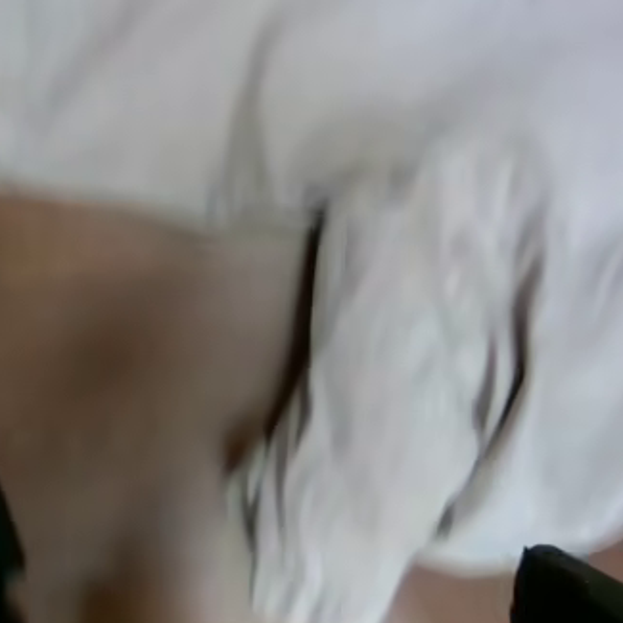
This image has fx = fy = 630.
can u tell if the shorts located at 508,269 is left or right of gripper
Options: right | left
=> right
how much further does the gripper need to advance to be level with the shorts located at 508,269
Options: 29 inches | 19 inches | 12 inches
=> 12 inches
